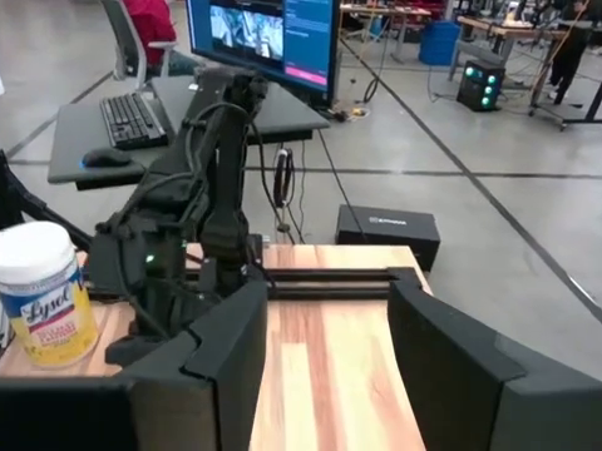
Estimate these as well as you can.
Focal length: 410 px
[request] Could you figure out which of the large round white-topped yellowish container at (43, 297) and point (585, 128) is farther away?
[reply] point (585, 128)
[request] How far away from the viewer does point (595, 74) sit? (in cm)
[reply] around 515.1 centimeters
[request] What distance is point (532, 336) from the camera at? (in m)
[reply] around 1.976 meters
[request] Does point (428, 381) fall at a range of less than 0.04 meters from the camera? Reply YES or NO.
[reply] NO
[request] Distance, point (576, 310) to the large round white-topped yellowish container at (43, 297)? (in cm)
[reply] around 243.2 centimeters
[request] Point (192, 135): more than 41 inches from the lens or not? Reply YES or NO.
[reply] NO
